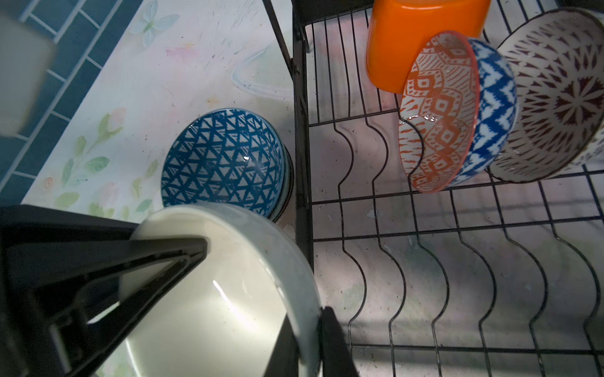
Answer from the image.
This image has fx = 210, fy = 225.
Between the plain orange bowl at 422,39 and the point at 110,339, the one closer to the camera is the point at 110,339.
For the brown-patterned bowl at 555,97 versus the cream bowl at 212,310, closer to the camera is the cream bowl.
The estimated depth of the orange-red patterned bowl at 438,111 from the camera is 8 inches.
Ranking the blue zigzag bowl at 490,124 and the point at 202,174 by depth, the farther comes out as the point at 202,174.
The range from the camera to the point at 331,250 is 9 inches.
Between the cream bowl at 212,310 and the brown-patterned bowl at 555,97, the distance is 12 inches.
